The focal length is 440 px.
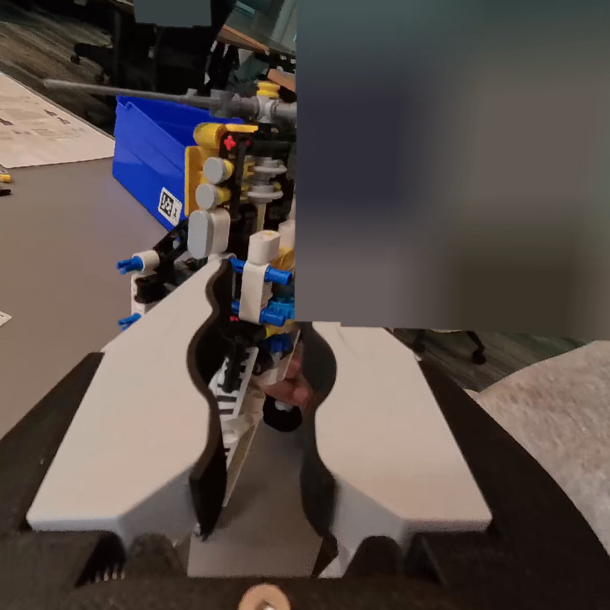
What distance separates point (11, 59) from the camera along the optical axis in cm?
291.0

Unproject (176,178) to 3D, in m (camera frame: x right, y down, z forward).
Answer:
(-0.142, -0.138, 0.471)

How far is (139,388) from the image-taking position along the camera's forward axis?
0.083 m

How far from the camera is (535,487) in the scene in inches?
2.79

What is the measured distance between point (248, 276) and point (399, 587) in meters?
0.110

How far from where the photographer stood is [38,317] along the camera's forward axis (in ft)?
1.036

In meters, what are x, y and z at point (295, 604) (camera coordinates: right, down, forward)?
(-0.001, 0.035, 0.051)

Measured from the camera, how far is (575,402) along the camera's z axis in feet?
0.728

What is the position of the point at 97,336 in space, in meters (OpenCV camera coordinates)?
(-0.162, 0.024, 0.328)

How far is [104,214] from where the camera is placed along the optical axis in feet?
1.557

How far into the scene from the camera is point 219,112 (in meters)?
0.141

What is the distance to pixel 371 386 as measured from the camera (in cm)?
8.8

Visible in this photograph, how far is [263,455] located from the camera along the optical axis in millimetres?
310
